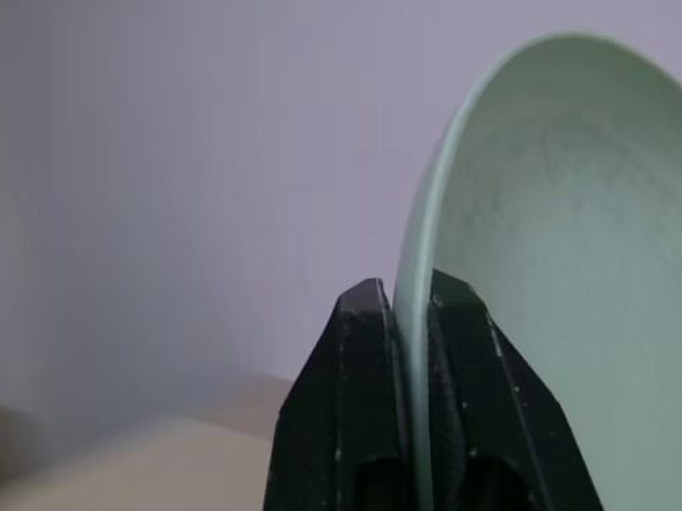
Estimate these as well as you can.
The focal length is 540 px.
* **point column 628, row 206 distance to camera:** 16 centimeters
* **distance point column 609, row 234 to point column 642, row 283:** 2 centimeters
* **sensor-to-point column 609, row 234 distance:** 16 centimeters
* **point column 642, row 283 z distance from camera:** 16 centimeters
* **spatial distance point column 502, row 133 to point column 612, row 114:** 5 centimeters
